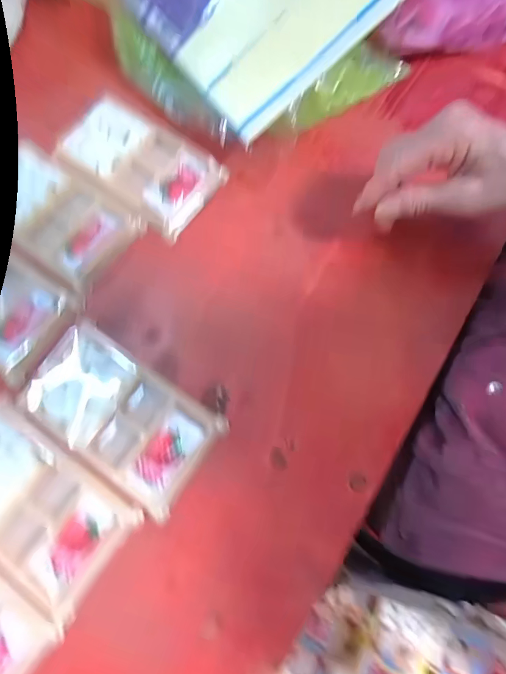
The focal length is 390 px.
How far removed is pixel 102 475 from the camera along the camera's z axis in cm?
26.9

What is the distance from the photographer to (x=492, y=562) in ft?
0.911

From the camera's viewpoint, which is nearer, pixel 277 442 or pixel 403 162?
pixel 403 162

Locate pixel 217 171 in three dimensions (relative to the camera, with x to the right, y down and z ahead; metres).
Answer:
(-0.030, -0.139, 0.329)

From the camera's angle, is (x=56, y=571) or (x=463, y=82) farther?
(x=463, y=82)

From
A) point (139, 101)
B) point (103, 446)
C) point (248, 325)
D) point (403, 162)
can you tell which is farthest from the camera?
point (139, 101)

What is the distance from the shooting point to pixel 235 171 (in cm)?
32.8

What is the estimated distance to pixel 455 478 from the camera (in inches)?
11.33

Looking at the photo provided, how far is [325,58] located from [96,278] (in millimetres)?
244

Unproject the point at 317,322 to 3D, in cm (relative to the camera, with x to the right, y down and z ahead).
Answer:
(5.0, -1.2, 30.2)

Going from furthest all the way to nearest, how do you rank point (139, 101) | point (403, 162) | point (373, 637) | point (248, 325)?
point (373, 637), point (139, 101), point (248, 325), point (403, 162)

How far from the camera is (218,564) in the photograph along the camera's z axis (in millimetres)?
259

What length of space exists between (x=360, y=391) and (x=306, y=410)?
0.042 metres

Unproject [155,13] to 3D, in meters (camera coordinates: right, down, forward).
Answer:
(-0.078, -0.258, 0.311)

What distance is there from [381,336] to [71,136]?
12.05 inches

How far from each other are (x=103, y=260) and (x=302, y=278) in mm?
160

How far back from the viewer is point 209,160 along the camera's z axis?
1.082 feet

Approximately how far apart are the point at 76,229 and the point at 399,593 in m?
0.389

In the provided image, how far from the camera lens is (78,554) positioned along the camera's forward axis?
25.4 cm

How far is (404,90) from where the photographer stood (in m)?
0.351

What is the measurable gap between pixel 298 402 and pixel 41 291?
215 millimetres

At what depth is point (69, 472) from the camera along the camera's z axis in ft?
0.880
